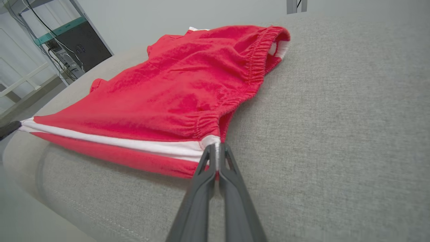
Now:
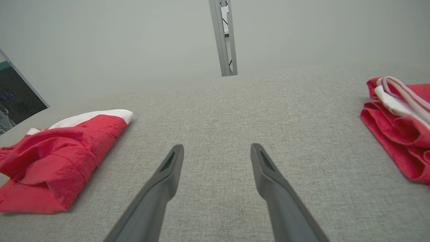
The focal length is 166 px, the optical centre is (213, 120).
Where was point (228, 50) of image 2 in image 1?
out of view
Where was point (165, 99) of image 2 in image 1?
hidden
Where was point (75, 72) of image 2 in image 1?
[136, 23]
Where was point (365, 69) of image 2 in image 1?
out of view
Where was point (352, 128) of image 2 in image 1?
out of view
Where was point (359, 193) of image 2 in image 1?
out of view
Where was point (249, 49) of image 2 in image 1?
out of view
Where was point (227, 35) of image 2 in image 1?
out of view
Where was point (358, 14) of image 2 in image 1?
out of view
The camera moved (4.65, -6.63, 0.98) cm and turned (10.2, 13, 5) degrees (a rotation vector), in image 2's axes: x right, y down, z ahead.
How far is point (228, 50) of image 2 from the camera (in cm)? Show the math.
In image 1: out of view, so can't triangulate
Depth ≈ 61.3 cm
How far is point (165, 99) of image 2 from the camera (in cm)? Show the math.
In image 1: hidden, so can't triangulate
Depth ≈ 33.6 cm
